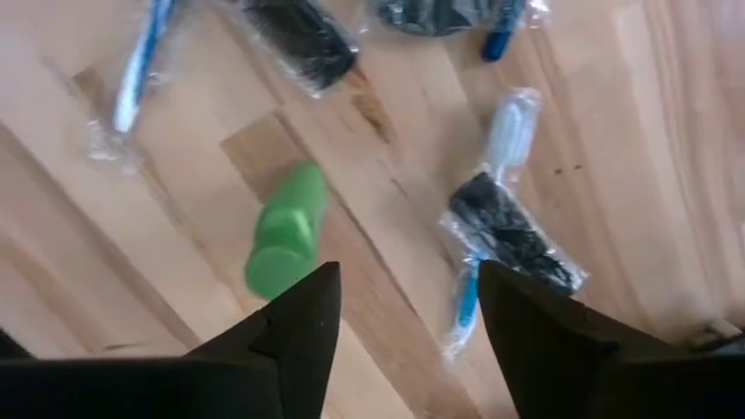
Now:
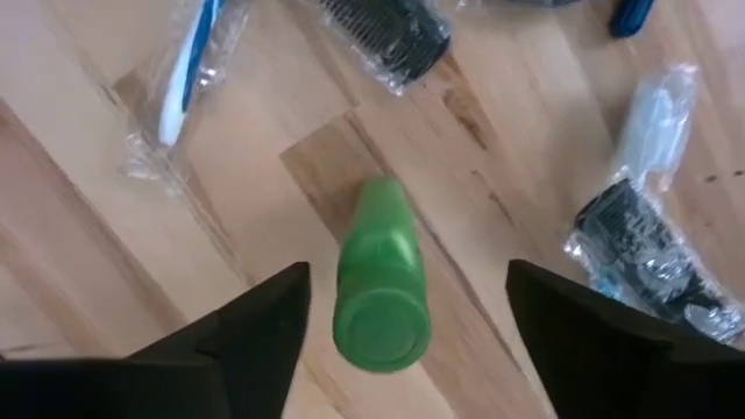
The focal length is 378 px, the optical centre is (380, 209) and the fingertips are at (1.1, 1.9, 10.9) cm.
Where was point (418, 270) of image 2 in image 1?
[310, 236]
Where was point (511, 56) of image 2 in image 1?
[407, 71]
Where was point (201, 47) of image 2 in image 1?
[150, 54]
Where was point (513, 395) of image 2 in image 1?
[413, 335]
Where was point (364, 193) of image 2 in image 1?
[289, 175]
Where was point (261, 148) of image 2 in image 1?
[204, 136]
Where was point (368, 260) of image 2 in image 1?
[275, 228]
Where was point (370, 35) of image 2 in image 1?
[292, 50]
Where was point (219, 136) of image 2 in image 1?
[168, 125]
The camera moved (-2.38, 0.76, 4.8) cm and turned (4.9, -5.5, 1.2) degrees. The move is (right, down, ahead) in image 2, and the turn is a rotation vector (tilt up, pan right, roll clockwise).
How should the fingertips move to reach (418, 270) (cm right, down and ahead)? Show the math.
Match in image 1: (310, 236)
Lens distortion: small
With the camera's turn undone = (310, 236) rotated by (-4.9, 5.5, -1.2) degrees = (347, 269)
Parallax in x = 347 − 418 = -71 px
Pixels from centre = 347 − 380 = -33 px
Depth = (focal length × move right − pixels from centre × move ahead) / parallax = (378 × (-2.38) − (-33) × 4.8) / (-71) = (-899.64 − (-158.4)) / (-71) = -741.24 / (-71) = 10.4 cm
Right of the camera = (x − centre x) × depth / focal length = (418 − 380) × 10.4 / 378 = 1.0 cm
Down from the camera = (y − centre y) × depth / focal length = (270 − 209) × 10.4 / 378 = 1.7 cm
Offset = (right, down, depth) − fingertips = (1.0, 1.7, 10.4) − (1.1, 1.9, 10.9) = (-0.1, -0.2, -0.5) cm
Is that point where the fingertips would close? yes
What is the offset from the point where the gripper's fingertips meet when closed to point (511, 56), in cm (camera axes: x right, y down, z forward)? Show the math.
Match in image 1: (407, 71)
Lens distortion: small
With the camera's turn undone = (407, 71) rotated by (-4.9, 5.5, -1.2) degrees = (440, 104)
Parallax in x = 440 − 511 = -71 px
Pixels from centre = 440 − 380 = 60 px
Depth = (focal length × move right − pixels from centre × move ahead) / parallax = (378 × (-2.38) − 60 × 4.8) / (-71) = (-899.64 − 288) / (-71) = -1187.64 / (-71) = 16.7 cm
Right of the camera = (x − centre x) × depth / focal length = (511 − 380) × 16.7 / 378 = 5.8 cm
Down from the camera = (y − centre y) × depth / focal length = (56 − 209) × 16.7 / 378 = -6.8 cm
Offset = (right, down, depth) − fingertips = (5.8, -6.8, 16.7) − (1.1, 1.9, 10.9) = (4.7, -8.7, 5.8) cm
Is that point where the fingertips would close? no
